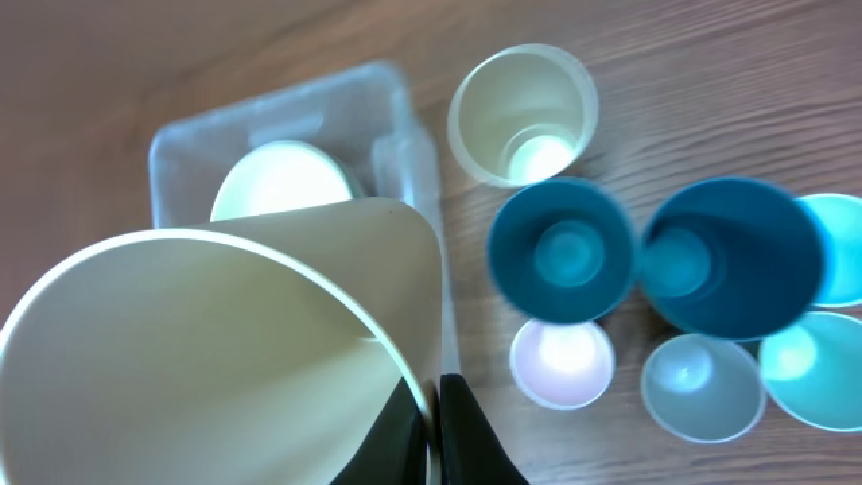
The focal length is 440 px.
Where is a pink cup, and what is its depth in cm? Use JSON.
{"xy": [560, 354], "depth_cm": 38.6}
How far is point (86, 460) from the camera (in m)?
0.10
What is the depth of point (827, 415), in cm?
29.6
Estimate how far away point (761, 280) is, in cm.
28.5
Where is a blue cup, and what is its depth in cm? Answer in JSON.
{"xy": [732, 270], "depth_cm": 34.1}
